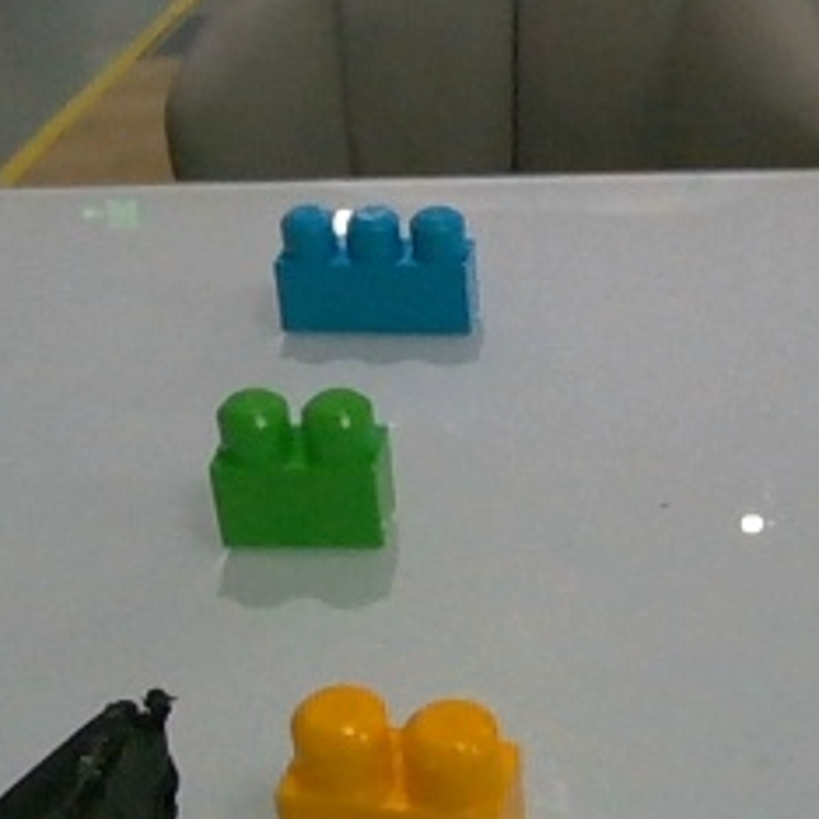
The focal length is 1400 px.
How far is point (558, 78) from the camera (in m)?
1.047
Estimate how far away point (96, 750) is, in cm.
9.1
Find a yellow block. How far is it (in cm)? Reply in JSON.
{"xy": [404, 803], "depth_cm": 38.1}
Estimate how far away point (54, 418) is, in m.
0.642
